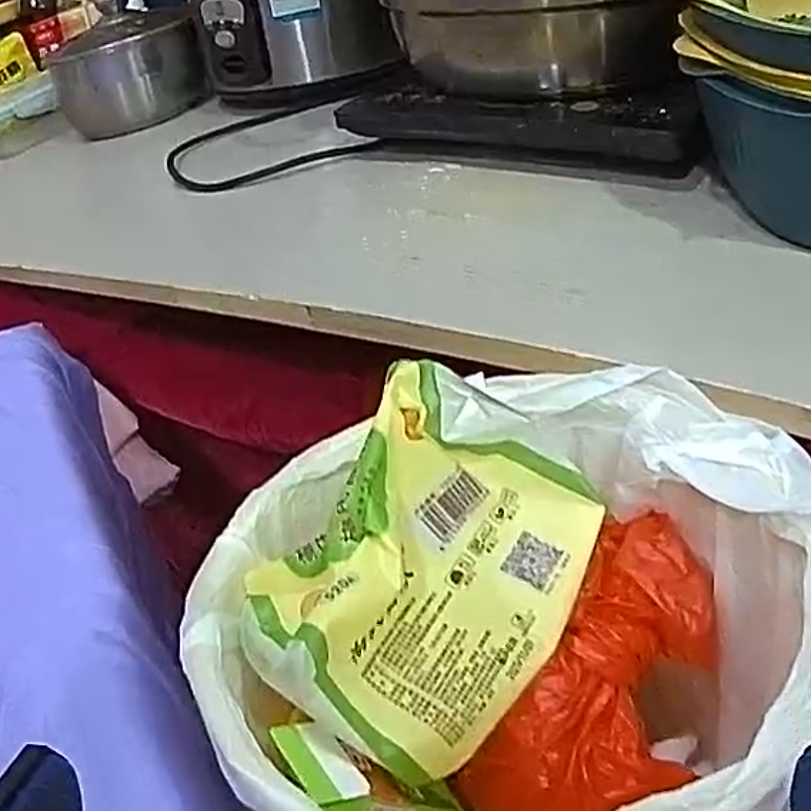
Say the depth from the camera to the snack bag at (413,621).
34 cm
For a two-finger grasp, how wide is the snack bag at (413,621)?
10 cm
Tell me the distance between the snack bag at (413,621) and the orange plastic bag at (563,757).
8 cm
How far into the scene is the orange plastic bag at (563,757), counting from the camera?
35 cm
